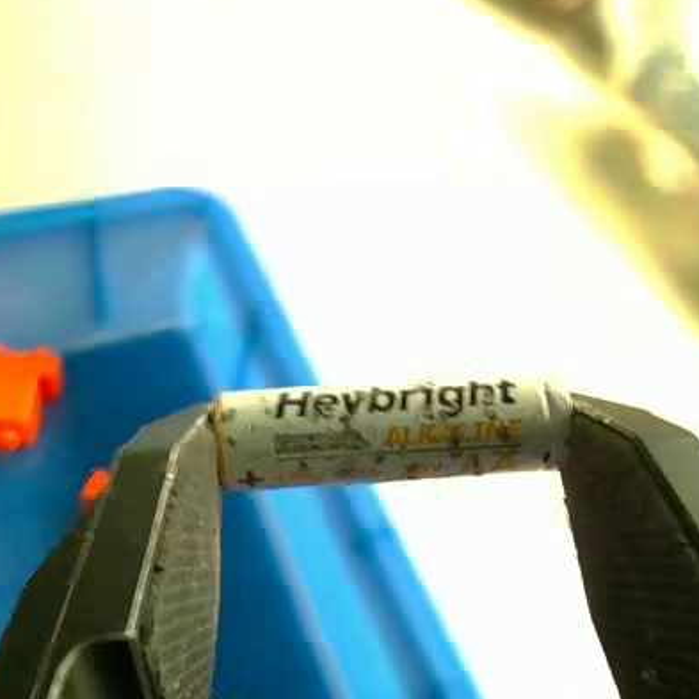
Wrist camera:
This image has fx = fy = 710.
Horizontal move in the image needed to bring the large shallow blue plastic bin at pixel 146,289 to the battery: right.
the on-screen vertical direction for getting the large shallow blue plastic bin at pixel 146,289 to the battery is down
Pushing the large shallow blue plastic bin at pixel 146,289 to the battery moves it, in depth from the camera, closer
